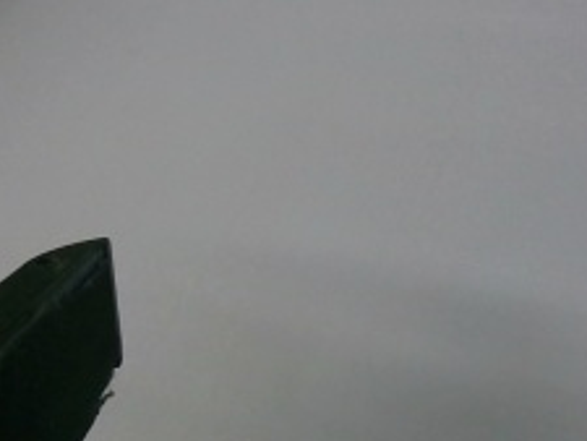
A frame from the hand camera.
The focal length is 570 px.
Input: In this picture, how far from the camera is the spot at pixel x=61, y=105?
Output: The spot at pixel x=61, y=105 appears at a camera distance of 28.3 cm.
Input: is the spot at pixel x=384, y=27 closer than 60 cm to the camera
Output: Yes
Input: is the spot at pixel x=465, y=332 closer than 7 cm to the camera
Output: No
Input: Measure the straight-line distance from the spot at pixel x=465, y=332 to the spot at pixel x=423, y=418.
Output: Going straight from the spot at pixel x=465, y=332 to the spot at pixel x=423, y=418 covers 3.0 cm.
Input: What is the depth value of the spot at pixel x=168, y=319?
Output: The distance from the camera to the spot at pixel x=168, y=319 is 19.6 cm.
